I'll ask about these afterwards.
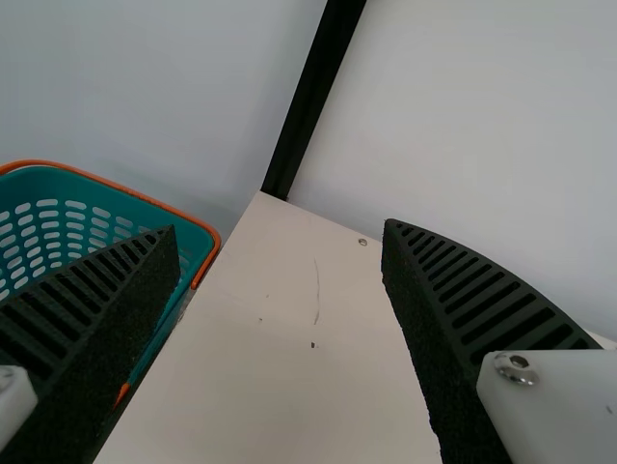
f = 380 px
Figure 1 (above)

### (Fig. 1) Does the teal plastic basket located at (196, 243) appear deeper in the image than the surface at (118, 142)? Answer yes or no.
No.

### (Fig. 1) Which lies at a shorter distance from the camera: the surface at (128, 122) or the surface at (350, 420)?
The surface at (350, 420).

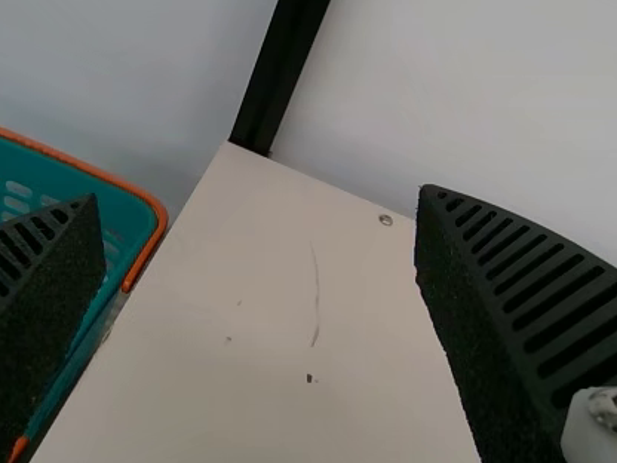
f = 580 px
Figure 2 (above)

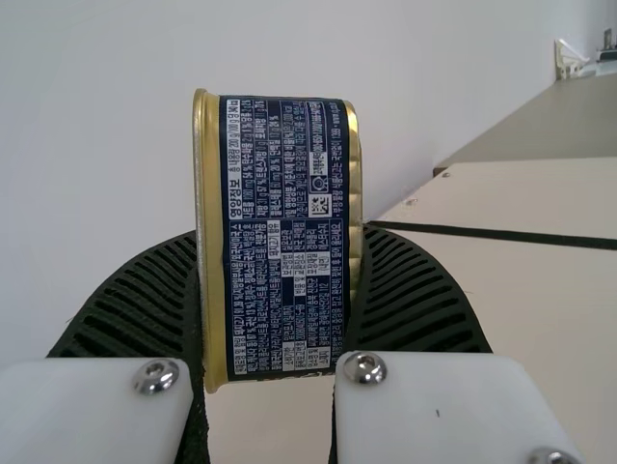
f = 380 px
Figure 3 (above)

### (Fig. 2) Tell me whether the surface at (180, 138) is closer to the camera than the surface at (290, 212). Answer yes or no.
No.

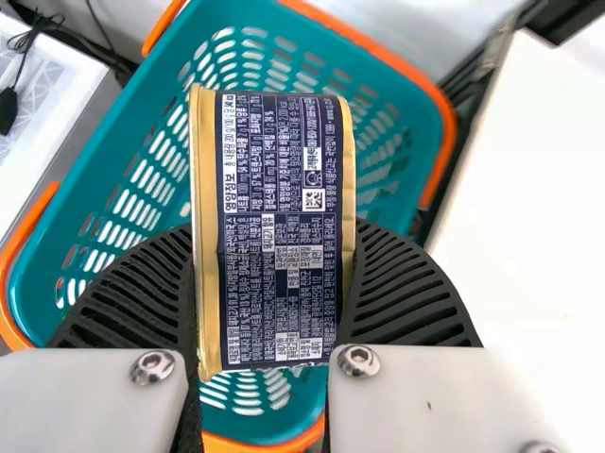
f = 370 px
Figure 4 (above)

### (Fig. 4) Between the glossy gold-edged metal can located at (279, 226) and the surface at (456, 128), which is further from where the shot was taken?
The surface at (456, 128).

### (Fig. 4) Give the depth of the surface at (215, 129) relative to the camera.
Around 10 cm.

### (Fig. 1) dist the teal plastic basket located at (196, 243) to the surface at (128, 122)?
Around 23 cm.

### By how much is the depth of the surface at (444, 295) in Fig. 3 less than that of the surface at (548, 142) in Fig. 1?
40 cm.

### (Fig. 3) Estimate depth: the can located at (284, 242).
Around 10 cm.

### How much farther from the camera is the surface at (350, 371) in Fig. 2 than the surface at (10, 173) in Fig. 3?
10 cm.

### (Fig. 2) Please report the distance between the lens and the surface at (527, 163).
Around 56 cm.

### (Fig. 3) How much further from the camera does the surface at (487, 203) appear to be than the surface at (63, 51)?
Around 22 cm.

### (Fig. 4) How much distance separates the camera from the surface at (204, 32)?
Around 36 cm.

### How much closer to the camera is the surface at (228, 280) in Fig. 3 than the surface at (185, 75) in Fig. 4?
26 cm.

